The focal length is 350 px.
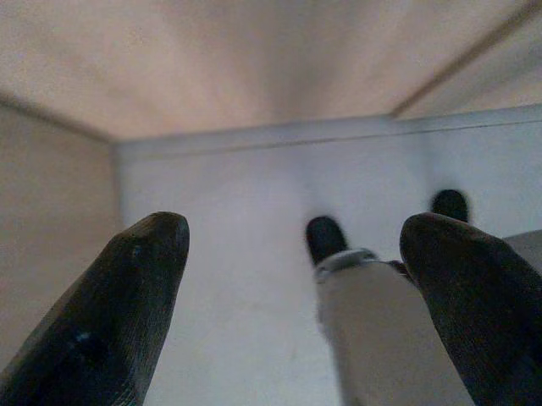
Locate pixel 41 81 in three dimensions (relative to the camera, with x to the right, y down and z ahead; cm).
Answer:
(-22.6, -11.7, 33.5)

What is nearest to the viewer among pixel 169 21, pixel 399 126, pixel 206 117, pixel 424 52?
pixel 169 21

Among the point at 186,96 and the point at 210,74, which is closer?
the point at 210,74

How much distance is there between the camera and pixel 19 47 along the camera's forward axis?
10.44 inches

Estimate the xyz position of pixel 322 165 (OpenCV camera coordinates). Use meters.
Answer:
(0.090, -0.066, 0.630)

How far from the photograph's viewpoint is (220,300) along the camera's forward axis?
63.7 cm

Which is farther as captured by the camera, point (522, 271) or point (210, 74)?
point (210, 74)

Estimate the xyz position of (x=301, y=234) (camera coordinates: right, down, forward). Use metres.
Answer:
(0.051, 0.061, 0.633)

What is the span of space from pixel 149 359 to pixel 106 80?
0.342m

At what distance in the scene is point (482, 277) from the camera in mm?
69

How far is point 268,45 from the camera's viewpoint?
287 mm

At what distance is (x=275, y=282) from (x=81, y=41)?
0.487m

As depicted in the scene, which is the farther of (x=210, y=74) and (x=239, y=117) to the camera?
(x=239, y=117)

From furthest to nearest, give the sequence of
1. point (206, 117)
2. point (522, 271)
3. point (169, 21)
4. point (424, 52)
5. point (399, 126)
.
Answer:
point (399, 126)
point (206, 117)
point (424, 52)
point (169, 21)
point (522, 271)

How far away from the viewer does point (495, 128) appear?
2.043 feet

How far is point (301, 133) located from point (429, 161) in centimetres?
24.1

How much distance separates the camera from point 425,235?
3.58 inches

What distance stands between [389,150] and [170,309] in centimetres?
60.0

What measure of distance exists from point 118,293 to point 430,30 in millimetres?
308

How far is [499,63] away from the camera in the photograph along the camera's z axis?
347mm

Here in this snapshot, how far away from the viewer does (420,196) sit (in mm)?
626

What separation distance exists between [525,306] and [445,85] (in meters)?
0.419

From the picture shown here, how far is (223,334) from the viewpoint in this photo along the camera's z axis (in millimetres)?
637
